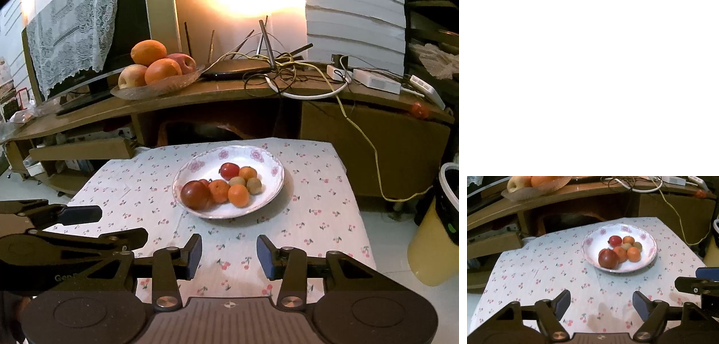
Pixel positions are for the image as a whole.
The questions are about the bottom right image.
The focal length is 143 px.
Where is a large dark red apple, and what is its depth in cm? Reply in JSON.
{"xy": [608, 259], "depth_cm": 27.9}
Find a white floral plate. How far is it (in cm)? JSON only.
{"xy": [649, 259], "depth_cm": 29.8}
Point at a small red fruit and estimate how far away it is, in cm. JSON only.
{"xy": [615, 240], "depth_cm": 34.6}
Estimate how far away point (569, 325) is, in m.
0.224
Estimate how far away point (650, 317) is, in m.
0.076
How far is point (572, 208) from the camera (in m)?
0.480
